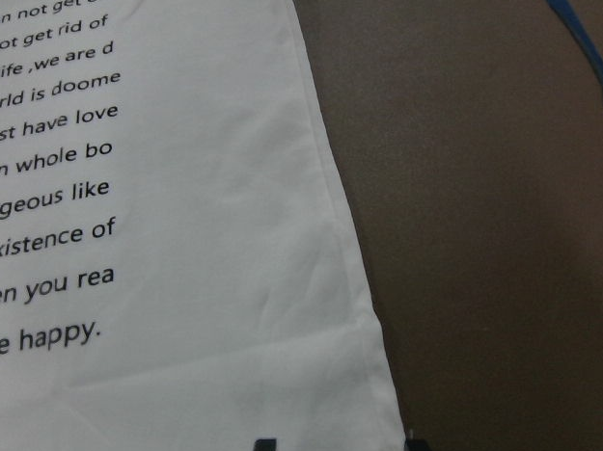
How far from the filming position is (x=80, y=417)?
0.567 feet

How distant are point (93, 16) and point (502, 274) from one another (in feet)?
0.85

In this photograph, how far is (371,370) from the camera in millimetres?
166

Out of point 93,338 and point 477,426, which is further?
point 93,338

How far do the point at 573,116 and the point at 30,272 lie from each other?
0.830ft

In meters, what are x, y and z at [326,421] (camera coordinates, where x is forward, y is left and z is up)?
(0.161, -0.009, -0.071)

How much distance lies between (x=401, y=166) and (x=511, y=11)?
107 mm

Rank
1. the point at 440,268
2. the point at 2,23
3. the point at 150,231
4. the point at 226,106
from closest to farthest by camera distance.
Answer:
1. the point at 440,268
2. the point at 150,231
3. the point at 226,106
4. the point at 2,23

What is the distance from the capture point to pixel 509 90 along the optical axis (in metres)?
0.21

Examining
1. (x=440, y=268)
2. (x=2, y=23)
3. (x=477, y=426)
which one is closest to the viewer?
(x=477, y=426)

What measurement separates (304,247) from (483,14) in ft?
0.51

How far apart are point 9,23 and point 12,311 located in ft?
0.60

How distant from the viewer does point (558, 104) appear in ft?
0.66

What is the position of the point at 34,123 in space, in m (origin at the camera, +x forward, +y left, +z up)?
(0.234, 0.141, 0.054)

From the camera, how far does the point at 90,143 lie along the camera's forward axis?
0.736 feet

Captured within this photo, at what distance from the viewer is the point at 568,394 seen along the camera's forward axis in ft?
0.51

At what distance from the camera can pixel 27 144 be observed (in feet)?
0.75

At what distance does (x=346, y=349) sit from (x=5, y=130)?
0.21m

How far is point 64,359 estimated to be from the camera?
0.18 m

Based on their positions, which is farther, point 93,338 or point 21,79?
point 21,79

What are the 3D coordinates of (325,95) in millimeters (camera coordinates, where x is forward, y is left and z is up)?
(219, -12, 64)

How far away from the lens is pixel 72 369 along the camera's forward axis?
18.1 centimetres

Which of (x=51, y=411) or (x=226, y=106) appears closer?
(x=51, y=411)
